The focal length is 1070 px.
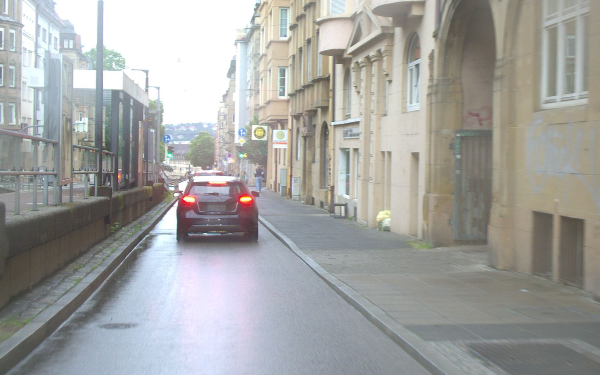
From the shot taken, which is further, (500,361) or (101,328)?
(101,328)

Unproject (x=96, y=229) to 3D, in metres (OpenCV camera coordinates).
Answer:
(-3.18, 0.71, 16.94)

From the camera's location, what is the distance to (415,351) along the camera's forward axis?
8850 millimetres

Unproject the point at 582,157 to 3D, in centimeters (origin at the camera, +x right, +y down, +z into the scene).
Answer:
(345, -32, 1297)

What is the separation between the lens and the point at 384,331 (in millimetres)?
10192

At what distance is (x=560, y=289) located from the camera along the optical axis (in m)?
13.8

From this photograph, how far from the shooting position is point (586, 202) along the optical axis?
12.9 meters

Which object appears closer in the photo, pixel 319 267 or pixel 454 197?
pixel 319 267

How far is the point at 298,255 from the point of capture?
20.6 meters

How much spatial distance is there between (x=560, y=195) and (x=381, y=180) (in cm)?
1366

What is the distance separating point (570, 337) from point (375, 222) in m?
19.8

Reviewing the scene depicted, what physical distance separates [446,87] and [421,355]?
39.3 feet

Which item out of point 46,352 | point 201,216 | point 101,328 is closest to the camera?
point 46,352

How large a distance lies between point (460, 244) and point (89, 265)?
7.26 m

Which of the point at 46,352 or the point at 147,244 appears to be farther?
the point at 147,244

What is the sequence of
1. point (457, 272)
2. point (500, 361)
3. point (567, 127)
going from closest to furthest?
1. point (500, 361)
2. point (567, 127)
3. point (457, 272)

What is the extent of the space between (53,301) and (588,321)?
577 centimetres

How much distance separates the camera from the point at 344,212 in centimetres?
3642

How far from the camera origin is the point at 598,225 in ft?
40.8

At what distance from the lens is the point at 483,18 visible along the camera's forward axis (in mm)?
19934

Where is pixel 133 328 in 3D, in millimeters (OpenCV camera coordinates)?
(-1664, 1459, 10831)

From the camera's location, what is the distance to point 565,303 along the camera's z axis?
40.4ft

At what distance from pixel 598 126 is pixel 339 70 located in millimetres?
26174
